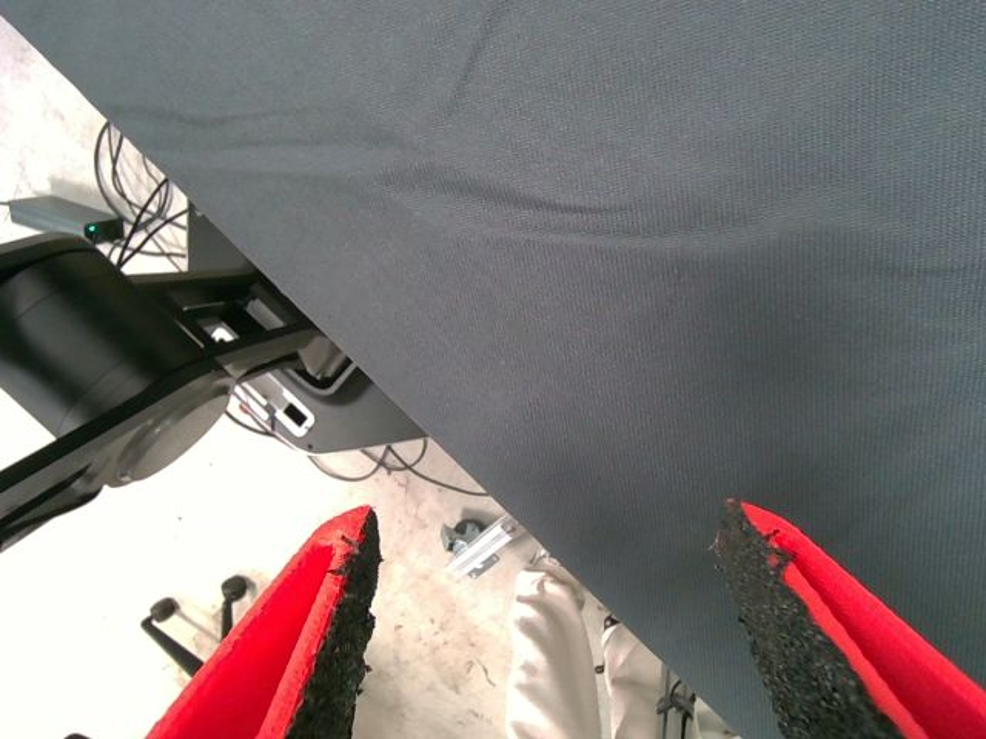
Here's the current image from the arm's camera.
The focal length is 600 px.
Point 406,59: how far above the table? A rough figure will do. 0 cm
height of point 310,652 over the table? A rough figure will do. 12 cm
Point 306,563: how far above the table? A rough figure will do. 10 cm
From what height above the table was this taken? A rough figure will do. 16 cm
